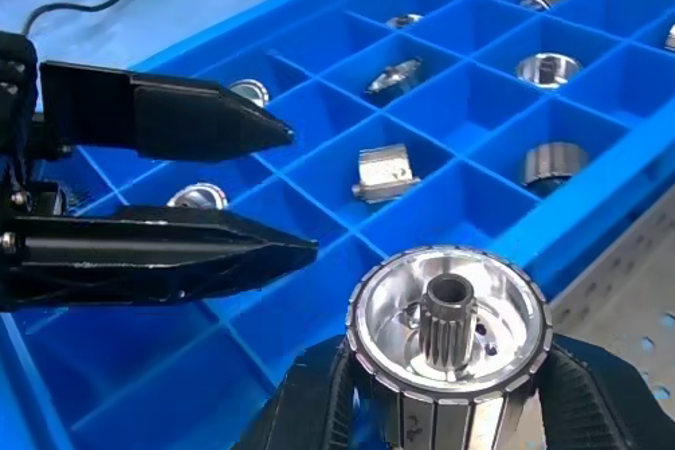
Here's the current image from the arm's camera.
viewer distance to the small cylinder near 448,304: 9 cm.
